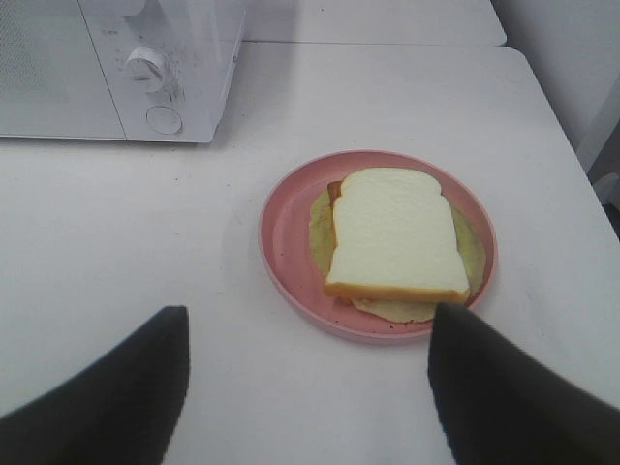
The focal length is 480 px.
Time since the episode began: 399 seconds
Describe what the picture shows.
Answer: A sandwich sits on a round pink plate on a white surface, with a grey object with a round knob at the upper left and dark blurry shapes near the bottom.
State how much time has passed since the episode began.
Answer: 399 seconds have passed since the episode began.
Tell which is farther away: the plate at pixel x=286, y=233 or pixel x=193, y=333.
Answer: The plate at pixel x=286, y=233
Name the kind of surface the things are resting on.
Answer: A plain white surface.
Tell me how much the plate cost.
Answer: I can't tell the plate's price from a photo.
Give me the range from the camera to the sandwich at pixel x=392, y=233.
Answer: 40.0 centimeters
